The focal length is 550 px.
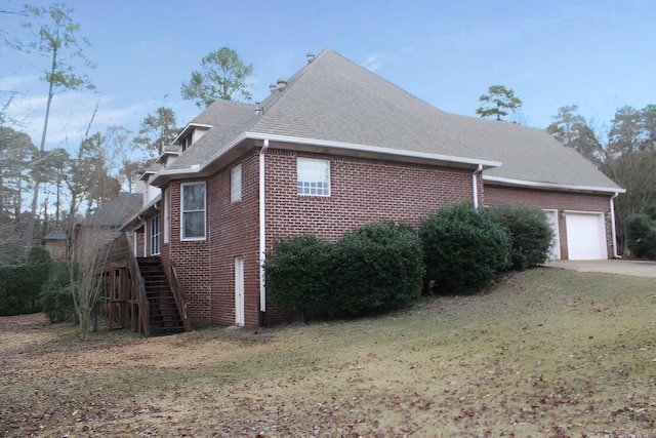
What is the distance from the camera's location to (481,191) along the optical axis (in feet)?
54.6

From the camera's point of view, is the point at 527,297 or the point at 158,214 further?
the point at 158,214

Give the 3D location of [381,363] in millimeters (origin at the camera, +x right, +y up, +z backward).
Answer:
(801, -2150, -8109)

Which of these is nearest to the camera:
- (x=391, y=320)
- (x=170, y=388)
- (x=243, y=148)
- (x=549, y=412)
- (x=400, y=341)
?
(x=549, y=412)

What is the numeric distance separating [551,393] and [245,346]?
6.99m

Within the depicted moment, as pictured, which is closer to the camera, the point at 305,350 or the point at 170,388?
the point at 170,388

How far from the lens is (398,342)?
9.45 metres

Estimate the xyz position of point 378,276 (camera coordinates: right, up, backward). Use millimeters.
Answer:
(1119, -1266, -12023)

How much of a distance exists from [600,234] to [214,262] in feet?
52.5

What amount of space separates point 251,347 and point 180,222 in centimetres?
661

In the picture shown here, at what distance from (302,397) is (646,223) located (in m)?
20.2

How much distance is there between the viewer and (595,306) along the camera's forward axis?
1005 centimetres

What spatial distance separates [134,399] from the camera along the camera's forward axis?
7.34 m

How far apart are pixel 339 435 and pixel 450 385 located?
5.86 feet

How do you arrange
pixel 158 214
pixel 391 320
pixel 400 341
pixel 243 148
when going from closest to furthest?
pixel 400 341, pixel 391 320, pixel 243 148, pixel 158 214

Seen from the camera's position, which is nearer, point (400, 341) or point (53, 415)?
point (53, 415)

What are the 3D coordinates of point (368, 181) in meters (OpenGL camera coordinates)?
(1.09, 1.02, -14.62)

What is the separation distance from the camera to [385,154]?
14703mm

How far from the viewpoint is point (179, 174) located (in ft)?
53.9

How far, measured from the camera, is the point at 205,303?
15.9m

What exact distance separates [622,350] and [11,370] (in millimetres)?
10393

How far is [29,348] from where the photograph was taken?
14.2m

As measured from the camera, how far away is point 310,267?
40.0ft
